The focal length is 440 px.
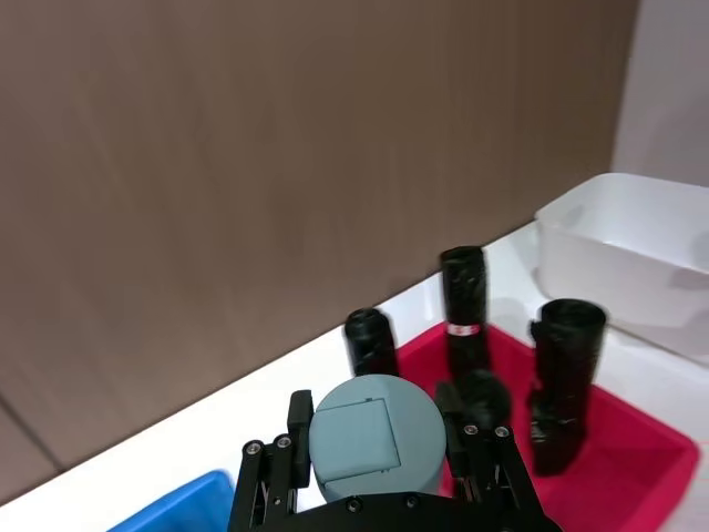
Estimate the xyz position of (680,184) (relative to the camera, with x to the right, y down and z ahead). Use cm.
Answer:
(42.9, -9.9, 57.2)

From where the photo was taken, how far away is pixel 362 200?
562 mm

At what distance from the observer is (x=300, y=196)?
0.511 meters

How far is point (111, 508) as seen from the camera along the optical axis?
43.0 cm

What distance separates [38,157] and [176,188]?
0.372 feet

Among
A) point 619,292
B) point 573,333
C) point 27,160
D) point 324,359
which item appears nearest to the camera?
point 573,333

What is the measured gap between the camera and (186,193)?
0.438 m

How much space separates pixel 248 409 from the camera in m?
0.514

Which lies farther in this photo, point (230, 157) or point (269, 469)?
point (230, 157)

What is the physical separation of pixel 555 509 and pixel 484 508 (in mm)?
293

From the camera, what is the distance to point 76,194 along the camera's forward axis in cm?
38.6

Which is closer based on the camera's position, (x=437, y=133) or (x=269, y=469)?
(x=269, y=469)

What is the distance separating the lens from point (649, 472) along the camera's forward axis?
1.168 ft

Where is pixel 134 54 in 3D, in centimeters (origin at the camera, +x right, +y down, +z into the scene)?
(-19.0, -17.5, 37.1)

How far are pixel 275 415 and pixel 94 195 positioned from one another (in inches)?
11.73

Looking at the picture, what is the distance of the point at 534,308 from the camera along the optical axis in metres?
0.585

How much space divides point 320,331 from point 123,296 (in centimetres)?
25.9

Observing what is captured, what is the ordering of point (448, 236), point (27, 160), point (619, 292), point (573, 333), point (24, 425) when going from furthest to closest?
point (448, 236), point (619, 292), point (24, 425), point (27, 160), point (573, 333)

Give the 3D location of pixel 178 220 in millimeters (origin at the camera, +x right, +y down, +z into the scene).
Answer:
(-181, -40, 444)

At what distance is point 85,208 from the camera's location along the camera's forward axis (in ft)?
1.292

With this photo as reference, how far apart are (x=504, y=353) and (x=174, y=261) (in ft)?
1.176

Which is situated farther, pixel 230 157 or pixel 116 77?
pixel 230 157

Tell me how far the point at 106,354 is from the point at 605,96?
861 millimetres
